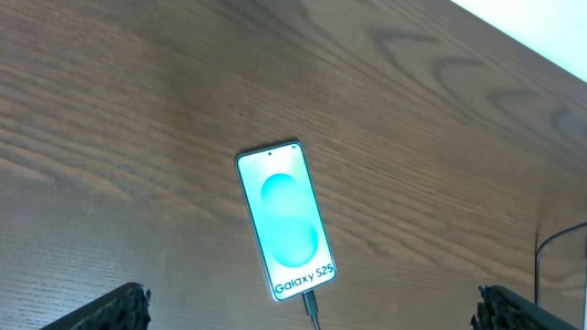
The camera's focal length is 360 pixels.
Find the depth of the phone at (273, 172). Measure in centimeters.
35.3 centimeters
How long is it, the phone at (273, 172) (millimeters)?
148 millimeters
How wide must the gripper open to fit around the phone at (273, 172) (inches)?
2.7 inches
